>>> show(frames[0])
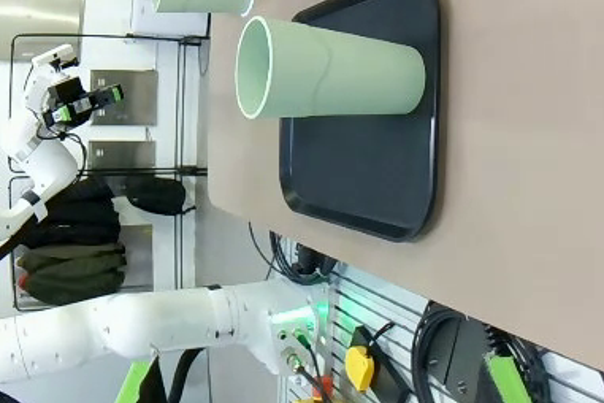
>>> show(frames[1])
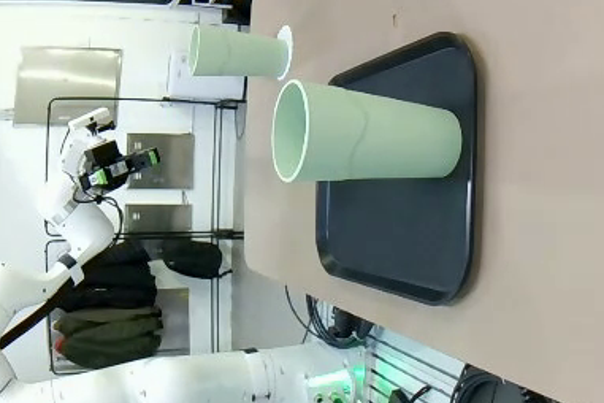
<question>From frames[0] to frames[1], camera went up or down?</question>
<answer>Up</answer>
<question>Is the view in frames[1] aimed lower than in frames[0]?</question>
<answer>No</answer>
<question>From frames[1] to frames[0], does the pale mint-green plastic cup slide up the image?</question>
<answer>Yes</answer>
